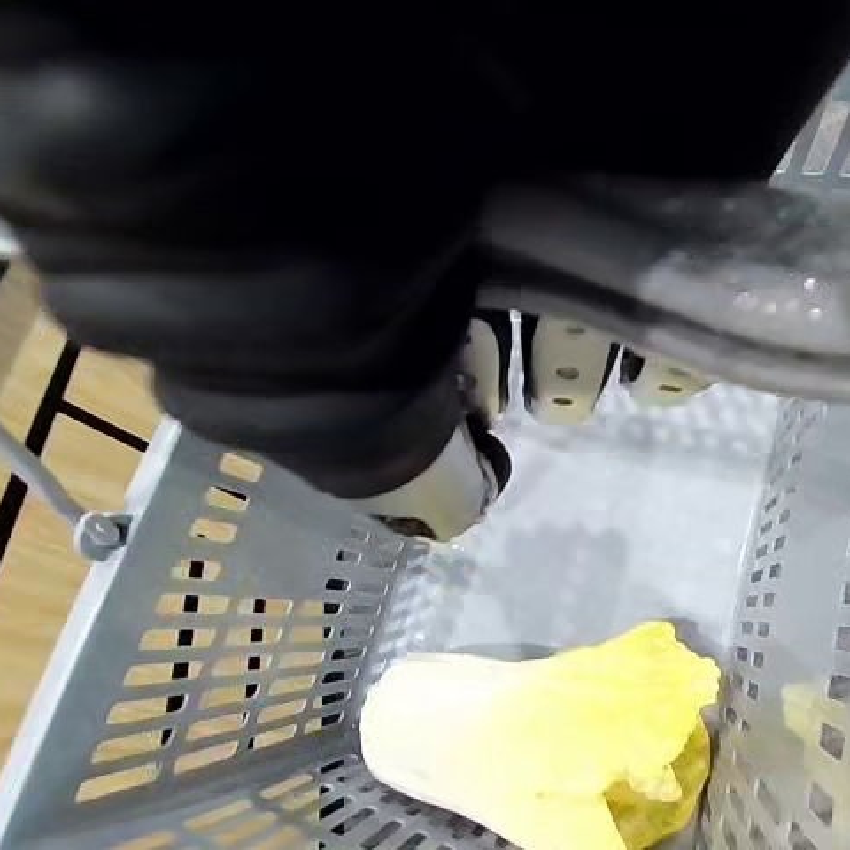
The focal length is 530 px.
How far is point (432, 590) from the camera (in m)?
0.36
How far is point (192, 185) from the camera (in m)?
0.04
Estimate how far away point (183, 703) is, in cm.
23.9
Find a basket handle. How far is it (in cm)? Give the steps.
Position in the image: (774, 294)
Edges: (766, 390), (779, 185)
Apparent size = √((779 − 766)² + (390 − 185)²) = 205 px
Actual size ≈ 2.3 cm
Distance = focal length × actual size / apparent size = 530 × 2.3 / 205 = 5.9 cm
